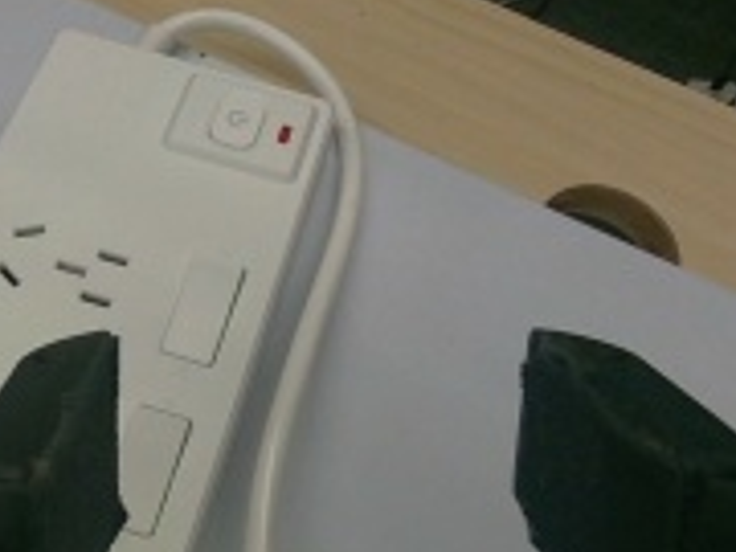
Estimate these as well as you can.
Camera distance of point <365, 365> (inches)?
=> It's 9.8 in away.
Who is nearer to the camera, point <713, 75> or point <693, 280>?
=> Going with point <693, 280>.
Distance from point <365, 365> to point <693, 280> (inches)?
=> Straight line: 4.2 in.
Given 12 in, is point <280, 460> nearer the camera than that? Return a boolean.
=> True
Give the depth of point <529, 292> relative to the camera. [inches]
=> 10.7 in from the camera.
